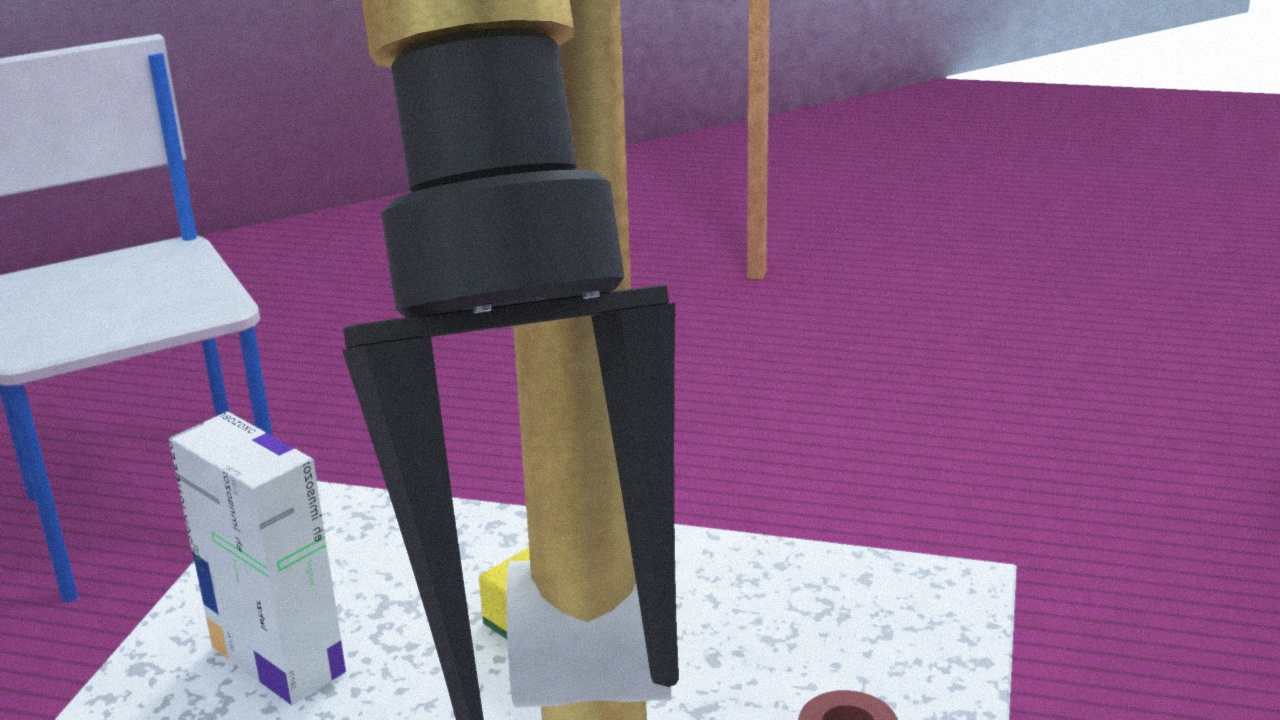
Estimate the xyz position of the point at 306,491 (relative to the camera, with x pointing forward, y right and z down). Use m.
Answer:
(0.885, -0.201, 0.079)

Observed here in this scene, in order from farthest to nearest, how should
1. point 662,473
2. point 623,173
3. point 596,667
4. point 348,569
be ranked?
point 348,569, point 596,667, point 623,173, point 662,473

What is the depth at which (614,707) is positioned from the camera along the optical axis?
30.47 inches

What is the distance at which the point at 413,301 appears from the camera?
39.8cm

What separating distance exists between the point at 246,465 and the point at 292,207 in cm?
336.6

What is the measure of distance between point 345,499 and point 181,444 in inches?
9.96

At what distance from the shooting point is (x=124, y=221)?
12.821 ft

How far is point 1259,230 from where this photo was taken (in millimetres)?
3850

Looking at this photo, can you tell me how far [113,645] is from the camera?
8.062 feet

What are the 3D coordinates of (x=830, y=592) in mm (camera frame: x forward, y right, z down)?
(1018, 132, 161)

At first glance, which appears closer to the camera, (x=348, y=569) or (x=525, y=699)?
(x=525, y=699)

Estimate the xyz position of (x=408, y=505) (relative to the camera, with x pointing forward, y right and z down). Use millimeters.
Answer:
(394, -62, 39)

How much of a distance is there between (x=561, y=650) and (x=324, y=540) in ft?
0.75

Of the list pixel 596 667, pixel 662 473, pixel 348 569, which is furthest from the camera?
pixel 348 569

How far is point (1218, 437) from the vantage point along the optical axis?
2943 millimetres

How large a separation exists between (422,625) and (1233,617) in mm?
1848

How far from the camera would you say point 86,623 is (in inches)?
98.91

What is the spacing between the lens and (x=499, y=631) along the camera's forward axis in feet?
3.23

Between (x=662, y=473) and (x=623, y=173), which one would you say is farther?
(x=623, y=173)

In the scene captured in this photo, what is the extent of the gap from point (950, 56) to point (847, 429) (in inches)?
96.99

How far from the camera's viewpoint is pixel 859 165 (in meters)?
4.36
